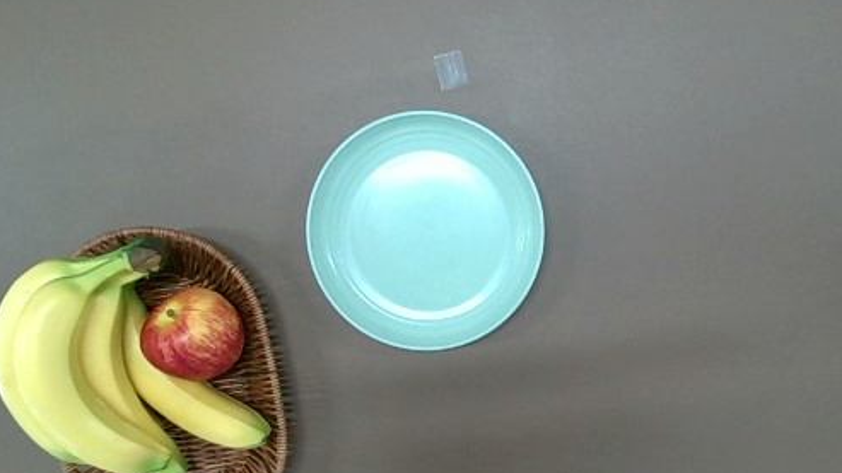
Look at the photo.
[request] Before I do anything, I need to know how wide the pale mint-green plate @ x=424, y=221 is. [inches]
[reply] 7.7 inches
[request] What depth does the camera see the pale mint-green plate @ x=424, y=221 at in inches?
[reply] 22.2 inches
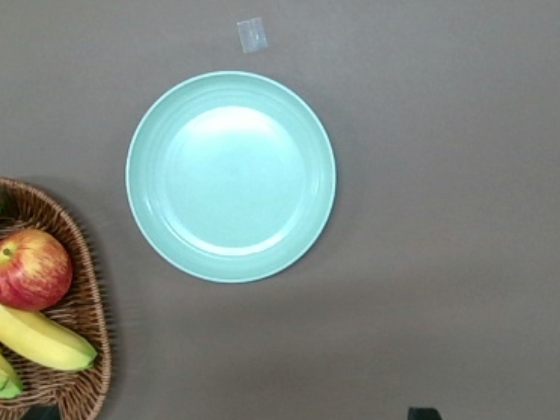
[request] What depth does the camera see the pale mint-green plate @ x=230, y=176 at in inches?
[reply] 22.3 inches
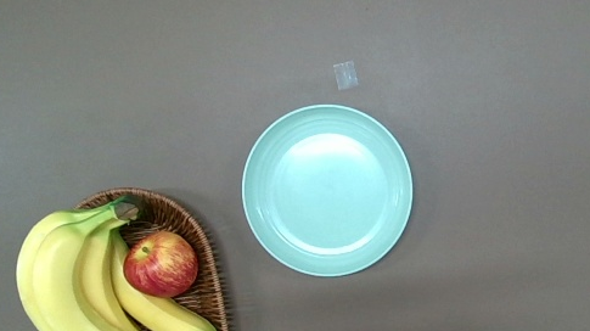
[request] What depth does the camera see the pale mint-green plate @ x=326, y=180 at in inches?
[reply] 22.1 inches
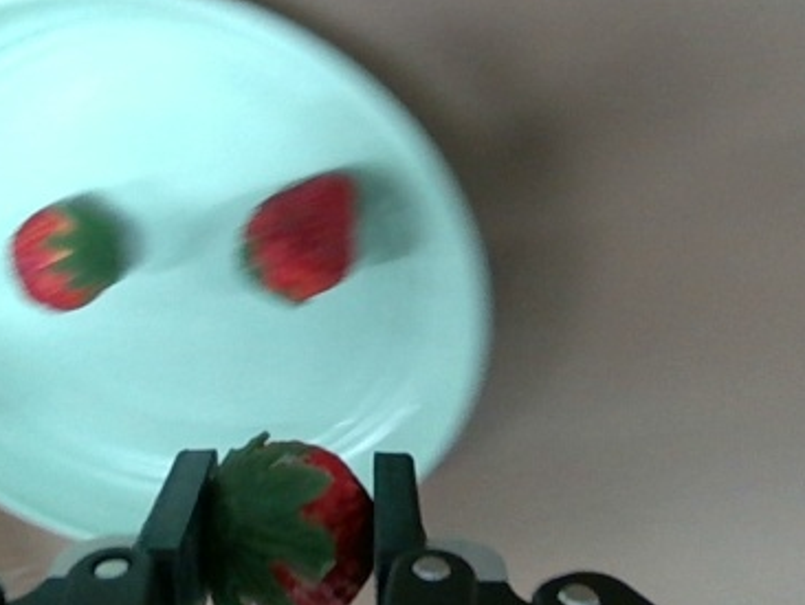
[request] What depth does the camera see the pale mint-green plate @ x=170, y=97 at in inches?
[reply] 9.6 inches
